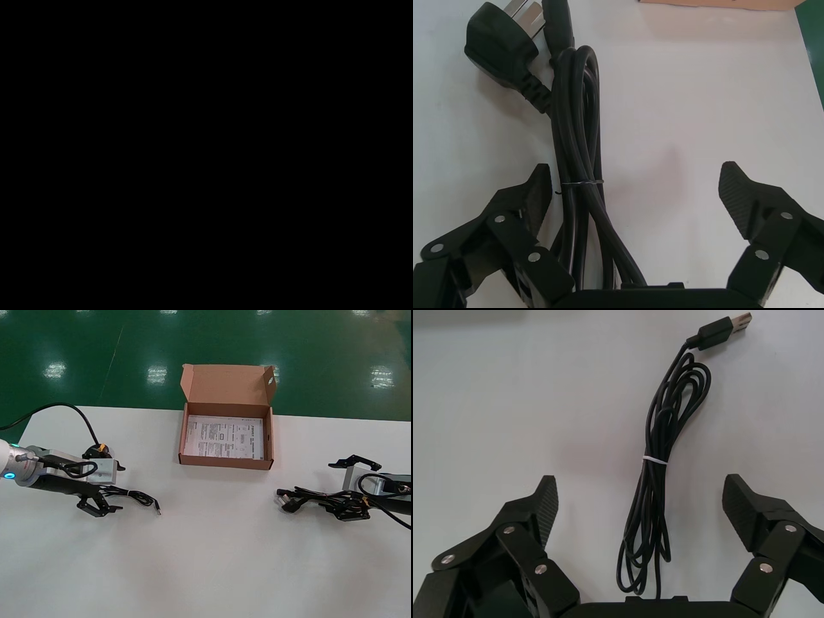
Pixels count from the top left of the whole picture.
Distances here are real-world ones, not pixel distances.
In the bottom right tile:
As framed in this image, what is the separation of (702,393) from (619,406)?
0.172ft

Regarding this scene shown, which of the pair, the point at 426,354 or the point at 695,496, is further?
the point at 426,354

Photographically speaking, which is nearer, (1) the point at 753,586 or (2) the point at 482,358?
(1) the point at 753,586

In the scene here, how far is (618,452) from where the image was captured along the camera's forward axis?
7.31 inches

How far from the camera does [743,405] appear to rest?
0.535 ft

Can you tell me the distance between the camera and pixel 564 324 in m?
0.196

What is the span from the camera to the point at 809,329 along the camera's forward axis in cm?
15.2

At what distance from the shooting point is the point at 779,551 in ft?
0.303

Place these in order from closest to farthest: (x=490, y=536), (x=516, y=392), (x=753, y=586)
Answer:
(x=753, y=586), (x=490, y=536), (x=516, y=392)

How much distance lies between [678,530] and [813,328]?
13.8cm

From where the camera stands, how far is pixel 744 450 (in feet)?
0.536

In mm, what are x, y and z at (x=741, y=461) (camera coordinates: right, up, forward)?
(73, 1, 164)

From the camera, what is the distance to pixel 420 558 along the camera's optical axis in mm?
243

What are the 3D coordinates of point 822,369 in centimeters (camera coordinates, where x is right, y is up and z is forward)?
(11.1, 5.2, 15.1)

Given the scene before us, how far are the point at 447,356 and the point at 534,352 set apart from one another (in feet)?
0.266

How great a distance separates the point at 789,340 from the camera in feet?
0.510
